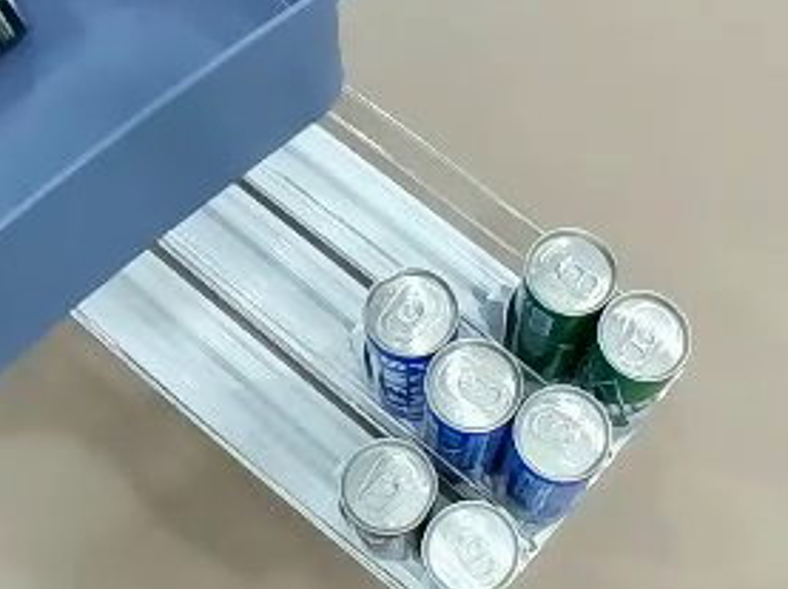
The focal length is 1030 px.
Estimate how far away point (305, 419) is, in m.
0.669
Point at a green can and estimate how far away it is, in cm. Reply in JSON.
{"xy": [570, 271], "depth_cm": 54.9}
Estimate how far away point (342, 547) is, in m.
0.652
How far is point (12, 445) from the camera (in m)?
0.670
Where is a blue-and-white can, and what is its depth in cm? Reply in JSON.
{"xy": [476, 382], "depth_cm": 53.1}
